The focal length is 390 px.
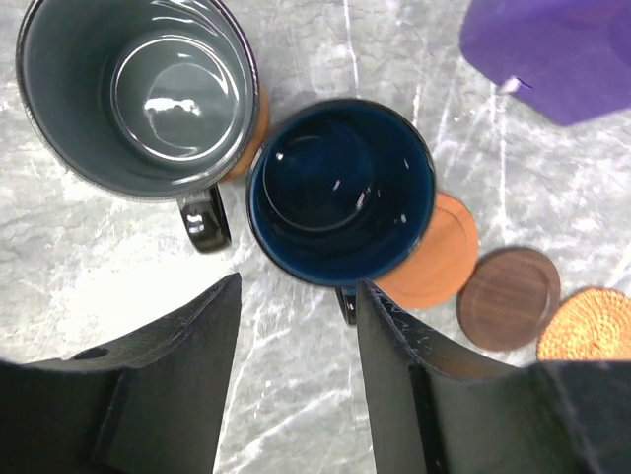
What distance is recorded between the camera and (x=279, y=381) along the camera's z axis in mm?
300

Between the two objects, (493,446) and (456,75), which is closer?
(493,446)

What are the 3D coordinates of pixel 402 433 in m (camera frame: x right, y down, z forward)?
(0.017, 0.037, 0.074)

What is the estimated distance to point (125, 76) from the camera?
0.711 ft

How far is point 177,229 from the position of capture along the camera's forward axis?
260mm

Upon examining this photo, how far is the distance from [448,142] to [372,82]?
0.069 meters

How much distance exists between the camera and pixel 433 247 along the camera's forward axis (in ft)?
0.938

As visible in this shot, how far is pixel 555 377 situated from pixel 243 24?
0.256m

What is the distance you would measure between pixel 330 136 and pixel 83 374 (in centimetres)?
21.5

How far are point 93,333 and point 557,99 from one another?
0.351 meters

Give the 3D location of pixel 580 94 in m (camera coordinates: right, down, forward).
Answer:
(0.162, -0.088, 0.233)

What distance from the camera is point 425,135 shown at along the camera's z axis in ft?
0.887

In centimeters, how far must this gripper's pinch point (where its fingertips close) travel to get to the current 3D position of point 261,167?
5.8

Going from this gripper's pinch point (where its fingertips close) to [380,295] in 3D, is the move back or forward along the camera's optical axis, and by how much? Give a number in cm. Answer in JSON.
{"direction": "back", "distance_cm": 2.8}

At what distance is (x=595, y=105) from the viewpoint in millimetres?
237

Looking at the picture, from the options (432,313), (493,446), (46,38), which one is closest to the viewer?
(493,446)

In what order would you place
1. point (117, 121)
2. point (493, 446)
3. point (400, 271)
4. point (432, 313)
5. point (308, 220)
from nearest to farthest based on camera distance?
point (493, 446), point (117, 121), point (308, 220), point (400, 271), point (432, 313)

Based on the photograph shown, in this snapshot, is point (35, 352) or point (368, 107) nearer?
point (368, 107)

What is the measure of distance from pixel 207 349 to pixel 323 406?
236 mm

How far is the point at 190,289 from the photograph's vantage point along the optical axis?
0.271 meters

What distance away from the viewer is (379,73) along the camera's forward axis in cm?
25.5

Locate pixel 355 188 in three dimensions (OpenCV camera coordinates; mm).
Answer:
(27, -34, 258)

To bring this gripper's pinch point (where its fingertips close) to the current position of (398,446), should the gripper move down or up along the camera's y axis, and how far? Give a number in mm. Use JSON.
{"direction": "down", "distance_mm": 24}

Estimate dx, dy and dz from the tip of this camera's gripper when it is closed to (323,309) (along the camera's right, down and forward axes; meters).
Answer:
(0.013, 0.035, 0.142)

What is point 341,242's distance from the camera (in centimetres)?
24.1

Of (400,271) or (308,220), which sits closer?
(308,220)
